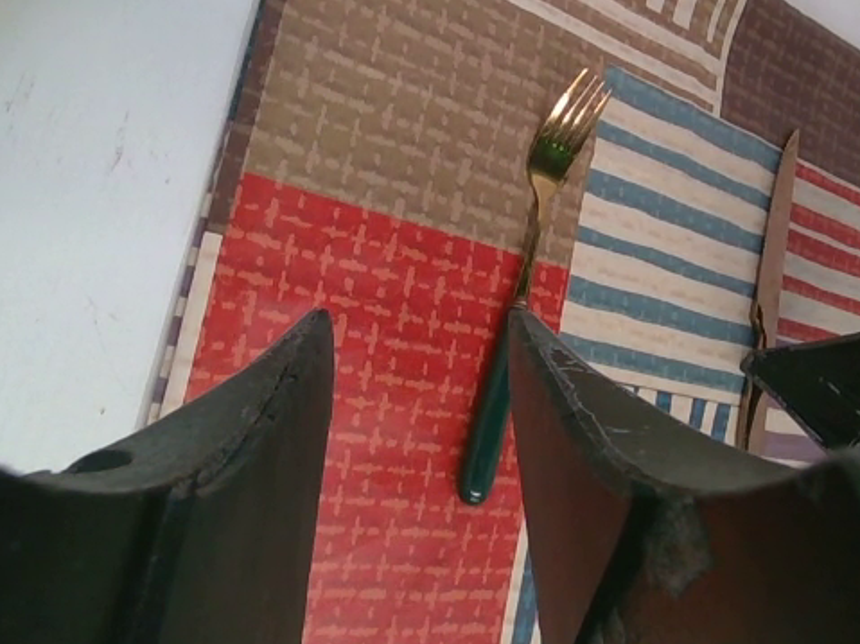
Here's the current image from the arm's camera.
Q1. If the gripper must move away from the fork at x=561, y=137, should it shift left or right in this view?
A1. left

Q2. If the camera swivels sideways, in which direction, left or right, does the fork at x=561, y=137 get centred before it is lost?
A2. right

Q3. In standard image coordinates, where y grows downward, which of the fork at x=561, y=137 or the knife at x=769, y=284 has the larger y value?
A3. the knife

